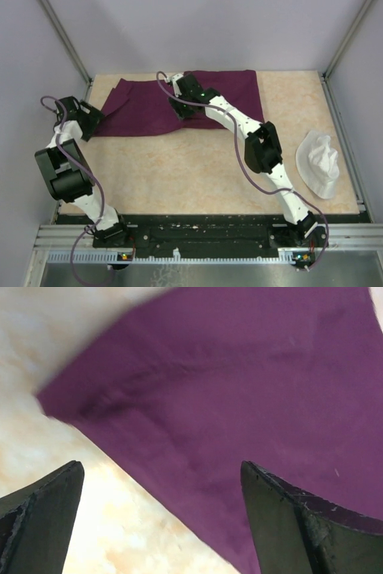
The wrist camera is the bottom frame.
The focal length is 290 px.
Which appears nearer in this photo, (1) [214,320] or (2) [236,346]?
(1) [214,320]

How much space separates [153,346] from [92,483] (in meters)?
0.112

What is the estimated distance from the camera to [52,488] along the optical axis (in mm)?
101

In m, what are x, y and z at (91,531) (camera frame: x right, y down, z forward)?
(-0.079, 0.080, 0.220)

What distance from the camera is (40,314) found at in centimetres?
16.1

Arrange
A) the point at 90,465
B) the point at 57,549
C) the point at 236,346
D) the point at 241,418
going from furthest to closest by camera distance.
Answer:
1. the point at 241,418
2. the point at 236,346
3. the point at 90,465
4. the point at 57,549

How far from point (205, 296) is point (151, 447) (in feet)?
0.412

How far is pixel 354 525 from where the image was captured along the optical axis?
6.8 cm

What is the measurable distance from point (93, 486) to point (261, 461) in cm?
17.7

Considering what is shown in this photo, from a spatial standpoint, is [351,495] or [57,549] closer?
[57,549]

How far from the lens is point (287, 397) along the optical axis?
308 mm

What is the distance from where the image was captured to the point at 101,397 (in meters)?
0.195

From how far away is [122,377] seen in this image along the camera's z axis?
0.201m

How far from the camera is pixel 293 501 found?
0.303 feet

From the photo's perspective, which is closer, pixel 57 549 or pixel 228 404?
pixel 57 549

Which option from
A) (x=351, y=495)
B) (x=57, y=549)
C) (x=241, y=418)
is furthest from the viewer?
(x=351, y=495)

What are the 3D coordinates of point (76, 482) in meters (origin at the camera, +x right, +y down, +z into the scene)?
(-0.055, 0.025, 0.131)

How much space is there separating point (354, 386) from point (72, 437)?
1.089 ft

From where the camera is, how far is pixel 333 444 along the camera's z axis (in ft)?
1.193

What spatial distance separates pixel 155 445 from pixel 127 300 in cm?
11.0

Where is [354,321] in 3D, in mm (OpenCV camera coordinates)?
(176, -120, 329)

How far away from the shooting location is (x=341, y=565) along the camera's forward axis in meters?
0.069

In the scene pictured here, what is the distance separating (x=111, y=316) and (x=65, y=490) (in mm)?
123
